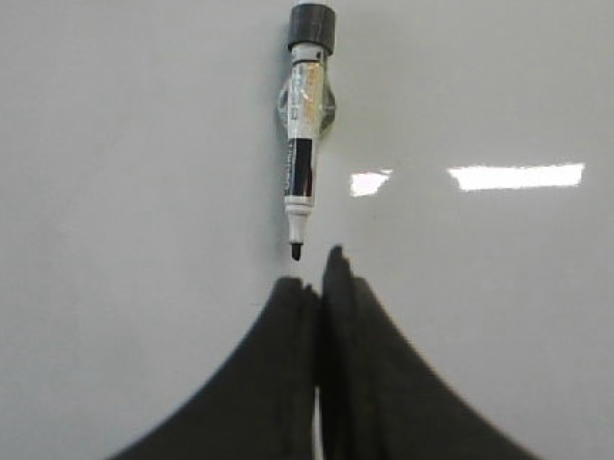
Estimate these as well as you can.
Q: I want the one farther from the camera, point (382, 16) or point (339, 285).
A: point (382, 16)
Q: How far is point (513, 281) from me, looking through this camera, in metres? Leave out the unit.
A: 0.359
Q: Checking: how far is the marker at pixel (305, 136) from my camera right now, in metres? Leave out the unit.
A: 0.337
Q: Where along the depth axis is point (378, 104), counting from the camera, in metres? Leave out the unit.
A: 0.367
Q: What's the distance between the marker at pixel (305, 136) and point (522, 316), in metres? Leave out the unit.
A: 0.143
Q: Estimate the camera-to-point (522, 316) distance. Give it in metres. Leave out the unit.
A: 0.358
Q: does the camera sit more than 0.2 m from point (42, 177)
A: Yes
